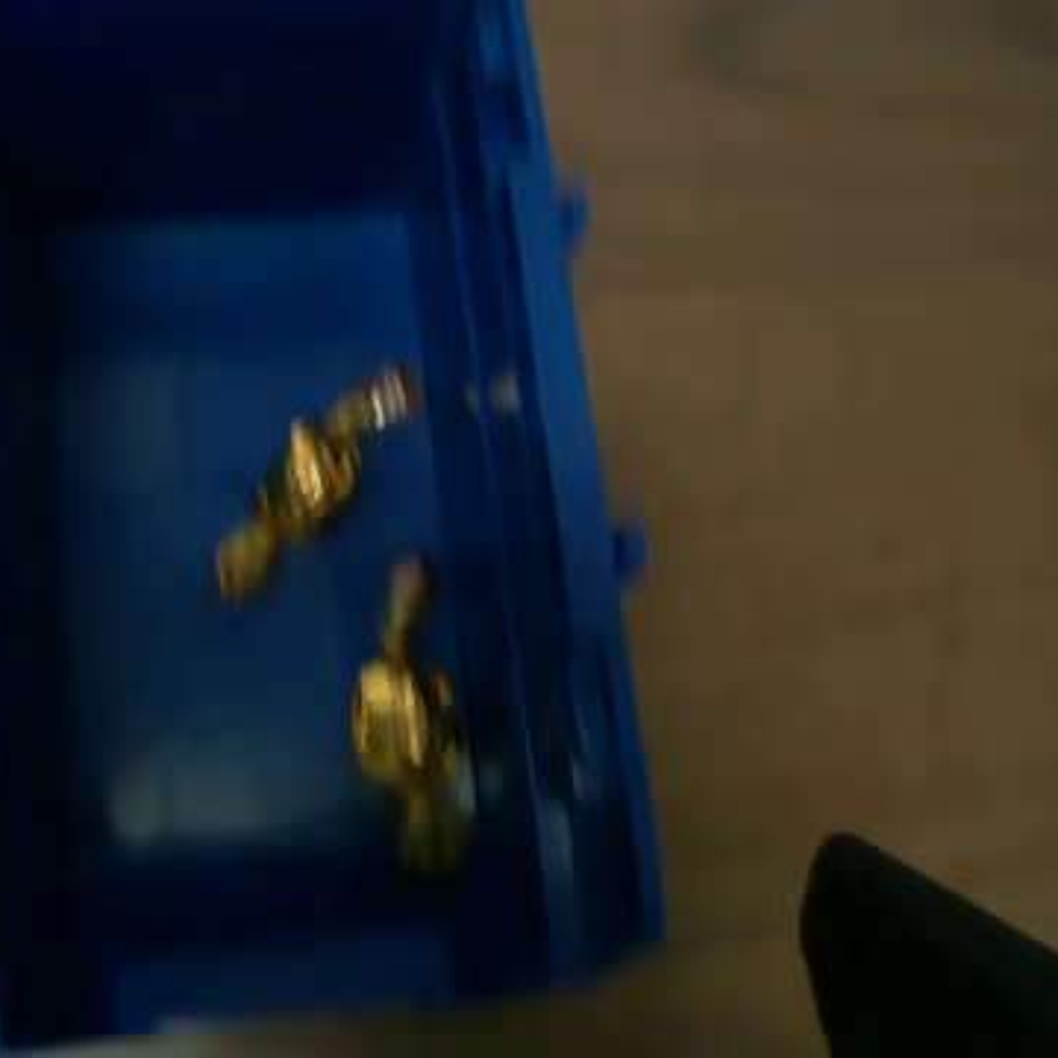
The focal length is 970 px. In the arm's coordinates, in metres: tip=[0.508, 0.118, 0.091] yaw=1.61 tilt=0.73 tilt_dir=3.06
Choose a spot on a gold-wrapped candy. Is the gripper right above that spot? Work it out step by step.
Gold-wrapped candy: at (404, 718)
Where the gripper would land: (354, 800)
Gap right in the image ≈ 0.009 m
Gap up in the image ≈ 0.016 m
Image right, in the arm's axes = (cos(yaw), sin(yaw)) = (cos(1.61), sin(1.61)) = (-0.039, 0.999)
Image up, in the arm's axes = (-sin(yaw), cos(yaw)) = (-0.999, -0.039)
Move = gap right × image right + gap up × image up = 0.009 × (-0.039, 0.999) + 0.016 × (-0.999, -0.039) = (-0.016, 0.008) m
New position = tip + move = (0.508, 0.118) + (-0.016, 0.008) = (0.492, 0.126) m
Length of the move = √((-0.016)² + 0.008²) = 0.018 m
Lined up (within 0.02 m)? 0.018 < 0.02, so yes
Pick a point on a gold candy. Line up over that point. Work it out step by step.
Gold candy: at (307, 486)
Where the gripper would land: (354, 800)
Gap right in the image ≈ -0.013 m
Gap up in the image ≈ 0.062 m
Image right, in the arm's axes = (cos(yaw), sin(yaw)) = (cos(1.61), sin(1.61)) = (-0.039, 0.999)
Image up, in the arm's axes = (-sin(yaw), cos(yaw)) = (-0.999, -0.039)
Move = gap right × image right + gap up × image up = -0.013 × (-0.039, 0.999) + 0.062 × (-0.999, -0.039) = (-0.061, -0.015) m
New position = tip + move = (0.508, 0.118) + (-0.061, -0.015) = (0.447, 0.103) m
Length of the move = √((-0.061)² + (-0.015)²) = 0.063 m
Lined up before the move (within 0.02 m)? 0.063 ≥ 0.02, so no
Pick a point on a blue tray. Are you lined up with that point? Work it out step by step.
Blue tray: at (77, 230)
Where the gripper would land: (354, 800)
Gap right in the image ≈ -0.065 m
Gap up in the image ≈ 0.119 m
Image right, in the arm's axes = (cos(yaw), sin(yaw)) = (cos(1.61), sin(1.61)) = (-0.039, 0.999)
Image up, in the arm's axes = (-sin(yaw), cos(yaw)) = (-0.999, -0.039)
Move = gap right × image right + gap up × image up = -0.065 × (-0.039, 0.999) + 0.119 × (-0.999, -0.039) = (-0.116, -0.070) m
New position = tip + move = (0.508, 0.118) + (-0.116, -0.070) = (0.392, 0.048) m
Length of the move = √((-0.116)² + (-0.070)²) = 0.135 m
Lined up (within 0.02 m)? 0.135 ≥ 0.02, so no
